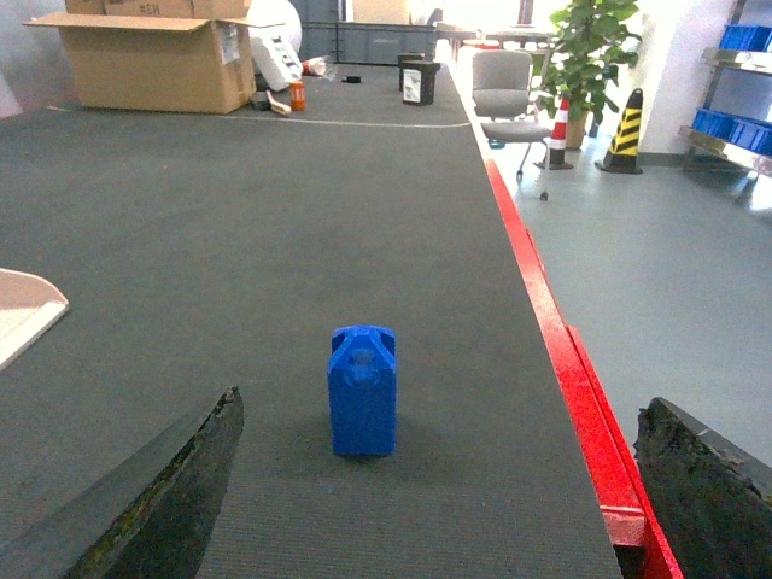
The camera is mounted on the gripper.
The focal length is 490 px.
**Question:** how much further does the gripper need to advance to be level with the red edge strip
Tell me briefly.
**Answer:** That'd be 14.0 inches.

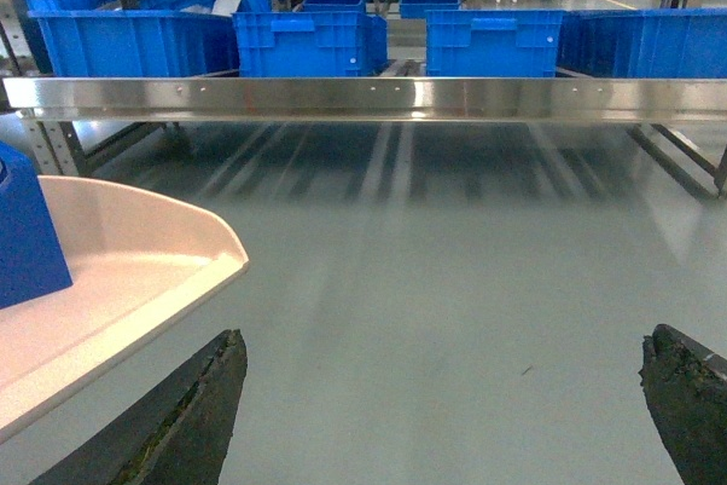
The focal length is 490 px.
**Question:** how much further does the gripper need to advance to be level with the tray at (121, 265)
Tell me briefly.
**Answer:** That'd be 6.8 inches.

